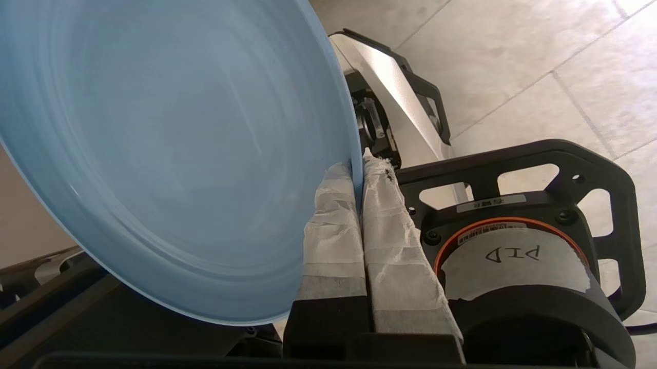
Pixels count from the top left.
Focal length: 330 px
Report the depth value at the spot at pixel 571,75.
About 91.1 centimeters.

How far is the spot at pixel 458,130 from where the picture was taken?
About 106.9 centimeters.

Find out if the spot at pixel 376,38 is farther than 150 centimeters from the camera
No.

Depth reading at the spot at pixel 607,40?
About 85.6 centimeters.

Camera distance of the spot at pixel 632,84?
About 88.4 centimeters.

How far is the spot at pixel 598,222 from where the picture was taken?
About 108.7 centimeters.

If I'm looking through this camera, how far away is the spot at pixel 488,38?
About 92.5 centimeters.

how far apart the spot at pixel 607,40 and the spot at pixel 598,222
About 57.5 centimeters.

